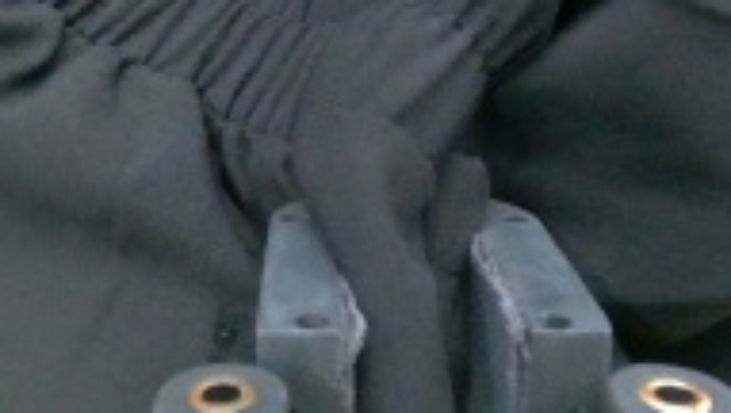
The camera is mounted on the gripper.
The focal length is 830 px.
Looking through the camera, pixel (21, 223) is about 5.4 inches away.
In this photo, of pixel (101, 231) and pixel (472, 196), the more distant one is pixel (101, 231).
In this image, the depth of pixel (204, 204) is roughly 5.0 inches.
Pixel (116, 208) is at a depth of 5.1 inches.
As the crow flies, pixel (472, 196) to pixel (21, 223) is 3.0 inches.
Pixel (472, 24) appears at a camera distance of 4.9 inches.
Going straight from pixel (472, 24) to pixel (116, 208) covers 2.4 inches.
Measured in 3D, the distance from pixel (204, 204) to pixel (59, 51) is 1.8 inches.
